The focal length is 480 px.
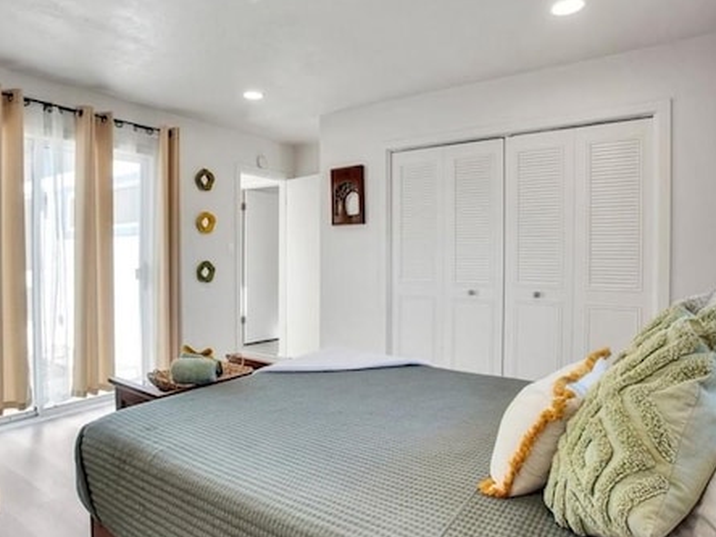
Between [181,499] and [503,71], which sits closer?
[181,499]

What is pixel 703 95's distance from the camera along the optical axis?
118 inches

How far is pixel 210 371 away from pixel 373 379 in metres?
0.78

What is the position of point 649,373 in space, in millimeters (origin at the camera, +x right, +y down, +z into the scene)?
(548, 200, 990)

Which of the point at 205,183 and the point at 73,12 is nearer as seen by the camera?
the point at 73,12

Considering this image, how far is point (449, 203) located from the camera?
3.82m

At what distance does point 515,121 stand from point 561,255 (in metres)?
0.99

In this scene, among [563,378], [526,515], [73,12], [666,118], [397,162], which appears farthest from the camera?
[397,162]

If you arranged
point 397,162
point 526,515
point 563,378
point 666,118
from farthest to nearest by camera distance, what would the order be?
point 397,162, point 666,118, point 563,378, point 526,515

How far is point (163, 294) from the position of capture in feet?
13.1

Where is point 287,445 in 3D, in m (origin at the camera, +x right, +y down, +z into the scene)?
(-0.22, 0.53, 1.44)

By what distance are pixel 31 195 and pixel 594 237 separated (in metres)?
3.85

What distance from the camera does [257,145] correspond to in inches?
201

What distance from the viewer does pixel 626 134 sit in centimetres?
322

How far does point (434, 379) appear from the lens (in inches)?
89.9

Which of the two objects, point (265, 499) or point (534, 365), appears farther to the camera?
point (534, 365)

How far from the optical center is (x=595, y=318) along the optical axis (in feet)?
10.9

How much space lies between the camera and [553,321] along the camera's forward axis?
3.46 m

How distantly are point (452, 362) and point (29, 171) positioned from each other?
3418 millimetres

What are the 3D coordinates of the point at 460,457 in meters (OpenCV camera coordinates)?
(0.28, 0.53, 1.41)

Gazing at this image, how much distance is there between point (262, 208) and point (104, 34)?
391 cm

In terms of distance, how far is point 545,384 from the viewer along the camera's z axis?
1.33m

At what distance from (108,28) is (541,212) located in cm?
294
